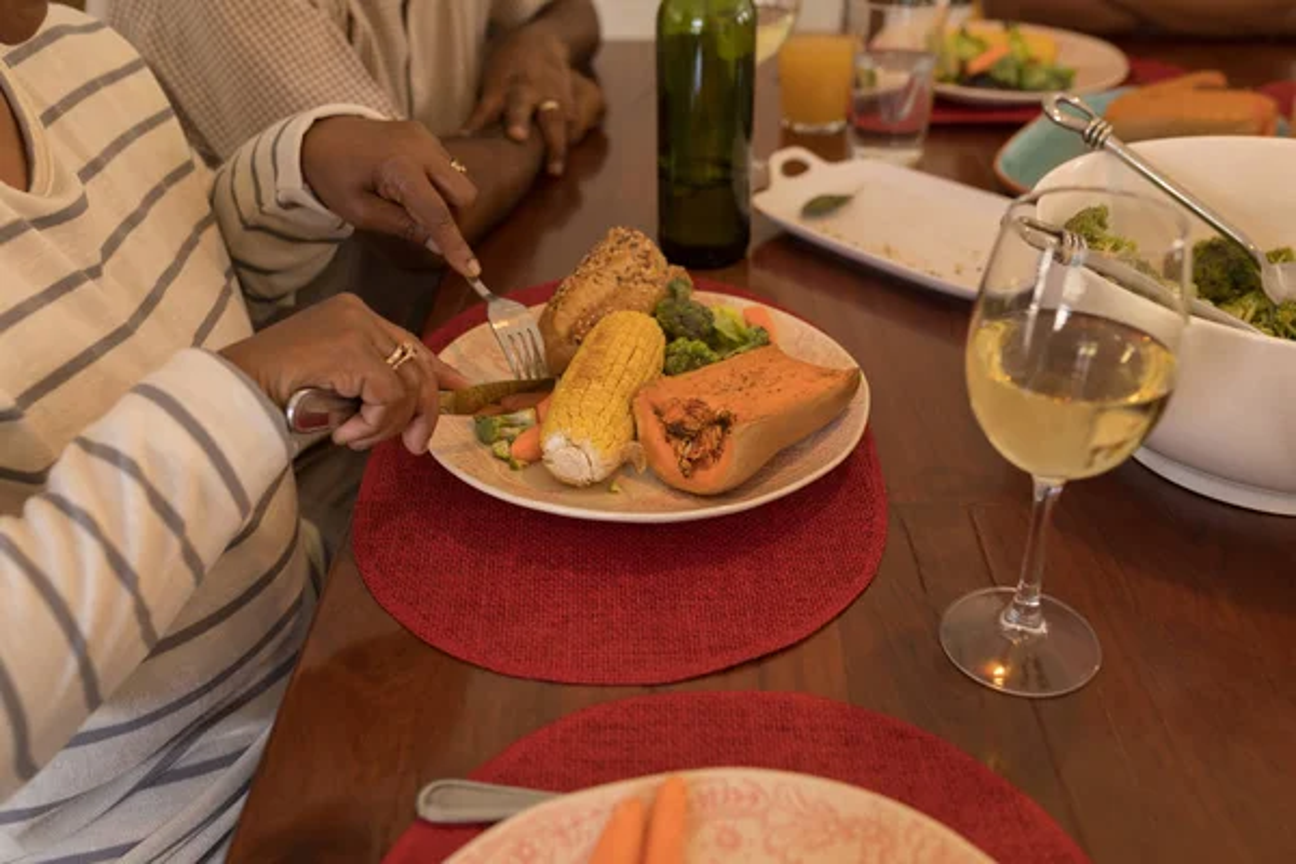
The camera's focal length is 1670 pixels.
1. Need depth of the metal serving tong seen at (1113, 268) from the camera. Use mm. Roughly is fine. Return JSON.
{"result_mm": 844}
2. The red placemat in foreground seen at (612, 569) and the white plate in background seen at (888, 219): which is further from the camera? Return JSON.
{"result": "white plate in background"}
3. 200 millimetres of clearance, enough for the red placemat in foreground seen at (612, 569)? Return JSON.
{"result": false}
